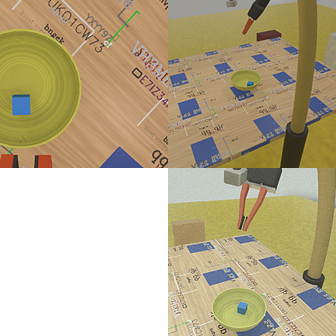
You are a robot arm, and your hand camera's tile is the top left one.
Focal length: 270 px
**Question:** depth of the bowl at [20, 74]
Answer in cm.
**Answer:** Maybe 40.0 centimeters.

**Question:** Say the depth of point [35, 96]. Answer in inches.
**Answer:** It's about 16.1 inches away.

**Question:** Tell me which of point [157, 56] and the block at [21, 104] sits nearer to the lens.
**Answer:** It's the block at [21, 104].

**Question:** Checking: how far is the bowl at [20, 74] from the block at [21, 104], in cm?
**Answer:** ~5.0 centimeters

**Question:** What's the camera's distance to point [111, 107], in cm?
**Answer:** Somewhere near 44.4 centimeters.

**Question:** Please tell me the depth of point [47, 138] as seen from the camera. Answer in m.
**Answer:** Somewhere near 0.372 meters.

